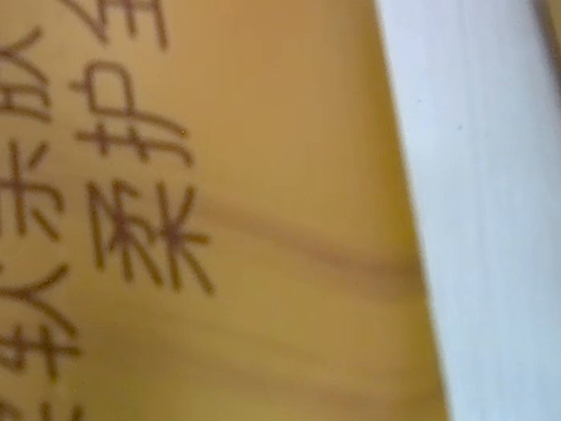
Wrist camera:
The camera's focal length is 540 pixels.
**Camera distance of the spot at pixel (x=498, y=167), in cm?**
15.5 centimetres.

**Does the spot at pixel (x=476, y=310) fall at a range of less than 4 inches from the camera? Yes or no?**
no

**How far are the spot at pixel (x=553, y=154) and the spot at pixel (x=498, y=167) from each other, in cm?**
It comes to 1.3 centimetres.

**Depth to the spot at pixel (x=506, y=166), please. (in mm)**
Approximately 155 millimetres.

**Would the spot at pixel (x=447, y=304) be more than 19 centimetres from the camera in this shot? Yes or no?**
no

